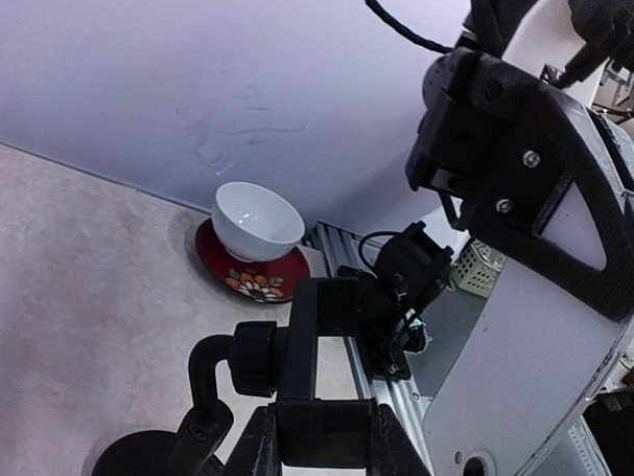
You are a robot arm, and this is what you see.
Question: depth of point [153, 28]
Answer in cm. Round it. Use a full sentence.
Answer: The depth of point [153, 28] is 42 centimetres.

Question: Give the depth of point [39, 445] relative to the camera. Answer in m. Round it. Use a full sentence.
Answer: Relative to the camera, point [39, 445] sits at a depth of 0.19 metres.

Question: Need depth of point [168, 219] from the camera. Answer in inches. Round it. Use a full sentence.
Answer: From the lens, point [168, 219] is about 18 inches away.

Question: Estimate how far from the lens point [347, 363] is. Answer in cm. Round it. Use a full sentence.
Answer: Point [347, 363] lies at roughly 43 centimetres from the camera.

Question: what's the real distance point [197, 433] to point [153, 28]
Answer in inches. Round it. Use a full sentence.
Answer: The distance from point [197, 433] to point [153, 28] is 19 inches.

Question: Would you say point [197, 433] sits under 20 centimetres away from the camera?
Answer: Yes

